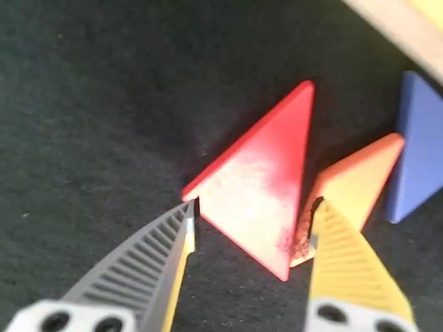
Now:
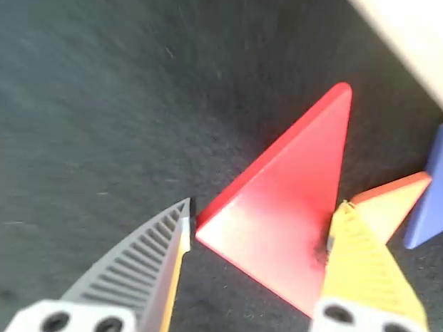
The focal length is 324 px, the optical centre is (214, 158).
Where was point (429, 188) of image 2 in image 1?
[403, 151]
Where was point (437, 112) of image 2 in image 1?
[403, 61]
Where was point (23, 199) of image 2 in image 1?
out of view
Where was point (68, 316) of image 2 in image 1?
on the gripper
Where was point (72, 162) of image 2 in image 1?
out of view
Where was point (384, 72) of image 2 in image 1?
[330, 19]
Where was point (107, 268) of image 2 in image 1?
on the gripper
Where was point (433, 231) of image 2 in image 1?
[417, 199]
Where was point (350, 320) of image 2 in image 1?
on the gripper
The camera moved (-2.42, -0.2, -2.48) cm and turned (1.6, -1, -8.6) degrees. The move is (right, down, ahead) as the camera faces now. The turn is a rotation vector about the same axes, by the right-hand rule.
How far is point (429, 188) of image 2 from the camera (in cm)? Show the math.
Same point in image 1: (403, 151)
Lens distortion: small
Without the rotation = (403, 151) rotated by (-1.6, 1, 8.6) degrees = (409, 189)
Parallax in x = 409 − 429 = -20 px
Pixels from centre = 409 − 214 = 195 px
Depth = (focal length × move right − pixels from centre × move ahead) / parallax = (324 × (-2.42) − 195 × (-2.48)) / (-20) = (-784.08 − (-483.6)) / (-20) = -300.48 / (-20) = 15.0 cm
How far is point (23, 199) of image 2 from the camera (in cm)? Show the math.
Same point in image 1: out of view, so can't triangulate
Depth ≈ 17.7 cm
